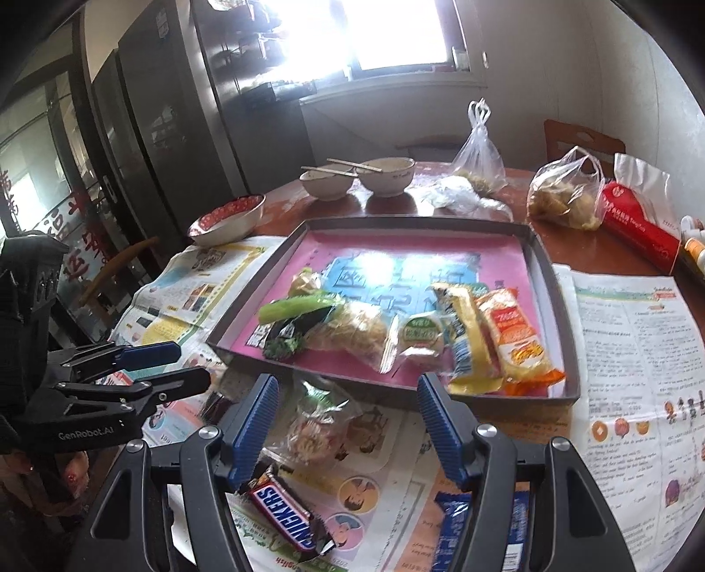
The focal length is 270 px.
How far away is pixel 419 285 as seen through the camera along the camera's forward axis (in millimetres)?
265

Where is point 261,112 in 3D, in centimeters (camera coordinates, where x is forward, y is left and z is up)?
(84.9, 36.2, 80.0)

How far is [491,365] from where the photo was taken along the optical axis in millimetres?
165

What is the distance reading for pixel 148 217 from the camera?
3.716 feet

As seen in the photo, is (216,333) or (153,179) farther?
(153,179)

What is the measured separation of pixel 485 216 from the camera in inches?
12.59

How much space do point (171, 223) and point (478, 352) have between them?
4.650 feet

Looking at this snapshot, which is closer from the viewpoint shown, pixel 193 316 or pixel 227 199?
pixel 193 316

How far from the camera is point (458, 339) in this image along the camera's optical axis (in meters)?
0.187

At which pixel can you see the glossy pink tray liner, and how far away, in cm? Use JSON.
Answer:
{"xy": [396, 273], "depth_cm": 28.7}

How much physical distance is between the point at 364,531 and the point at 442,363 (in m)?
0.127

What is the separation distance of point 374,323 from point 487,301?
0.097 metres

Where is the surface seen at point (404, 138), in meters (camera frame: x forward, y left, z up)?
(1.101, -0.265, 0.819)

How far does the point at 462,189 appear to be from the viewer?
1.112ft

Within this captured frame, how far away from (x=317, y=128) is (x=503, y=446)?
149.1cm

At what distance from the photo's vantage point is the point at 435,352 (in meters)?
0.179

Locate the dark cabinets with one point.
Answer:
[146,131]

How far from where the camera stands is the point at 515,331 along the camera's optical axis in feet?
0.566

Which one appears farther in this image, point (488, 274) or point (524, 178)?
point (524, 178)
